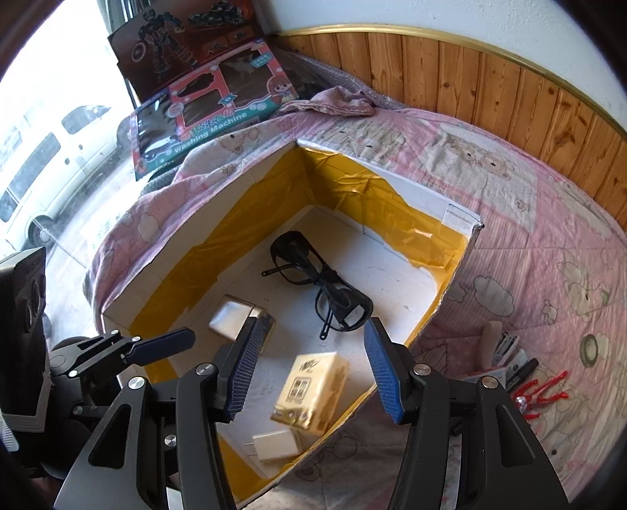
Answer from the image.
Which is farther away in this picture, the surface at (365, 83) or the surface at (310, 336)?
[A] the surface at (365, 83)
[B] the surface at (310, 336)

A

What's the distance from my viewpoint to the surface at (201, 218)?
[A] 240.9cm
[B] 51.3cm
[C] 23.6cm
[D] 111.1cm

C

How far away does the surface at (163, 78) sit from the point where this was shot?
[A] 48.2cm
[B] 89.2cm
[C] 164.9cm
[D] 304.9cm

A

